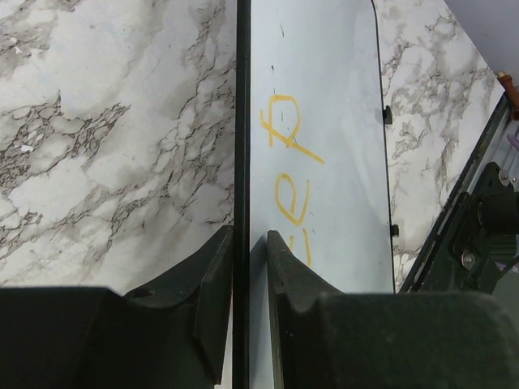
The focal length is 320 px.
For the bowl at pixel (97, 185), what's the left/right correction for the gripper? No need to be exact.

Bowl not visible

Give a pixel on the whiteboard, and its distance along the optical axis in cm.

(324, 98), 24 cm

